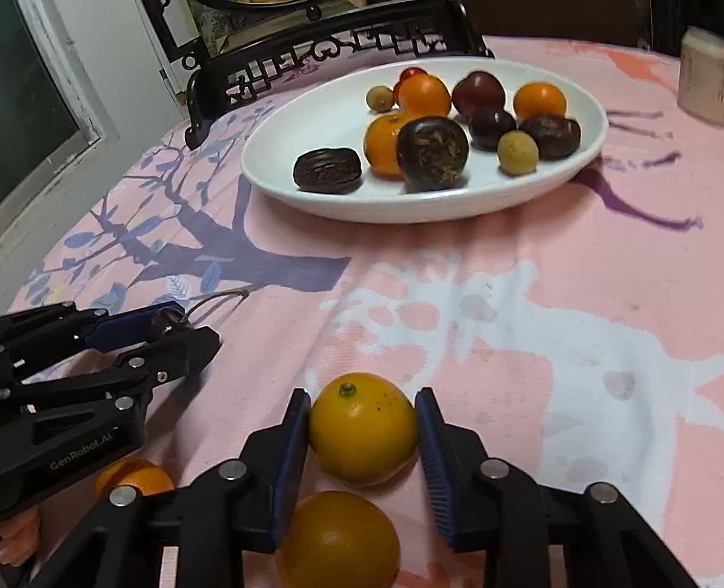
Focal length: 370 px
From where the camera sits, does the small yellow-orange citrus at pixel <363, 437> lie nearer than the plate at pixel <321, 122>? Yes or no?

Yes.

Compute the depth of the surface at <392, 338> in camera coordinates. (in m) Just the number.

0.153

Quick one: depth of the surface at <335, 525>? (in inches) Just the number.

3.3

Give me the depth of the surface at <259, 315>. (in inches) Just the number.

7.2

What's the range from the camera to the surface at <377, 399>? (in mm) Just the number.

106

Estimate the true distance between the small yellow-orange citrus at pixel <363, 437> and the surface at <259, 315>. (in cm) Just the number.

10.2

